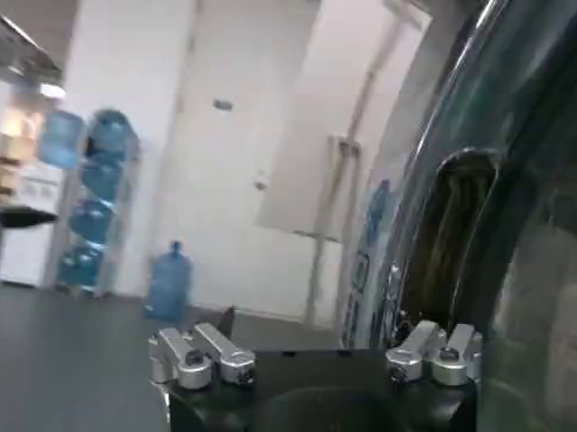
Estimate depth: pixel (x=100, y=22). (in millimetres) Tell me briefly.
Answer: Seen from the camera, pixel (x=100, y=22) lies at a depth of 2890 millimetres.
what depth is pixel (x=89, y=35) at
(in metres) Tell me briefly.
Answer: Looking through the camera, pixel (x=89, y=35) is about 2.887 metres away.
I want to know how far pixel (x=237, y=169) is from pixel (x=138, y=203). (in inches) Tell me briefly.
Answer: distance from pixel (x=237, y=169) to pixel (x=138, y=203) is roughly 30.8 inches
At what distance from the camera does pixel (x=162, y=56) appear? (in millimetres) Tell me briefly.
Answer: From the lens, pixel (x=162, y=56) is about 2914 millimetres away.
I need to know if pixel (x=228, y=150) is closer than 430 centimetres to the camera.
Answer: yes
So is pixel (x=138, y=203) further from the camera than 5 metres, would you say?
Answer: no
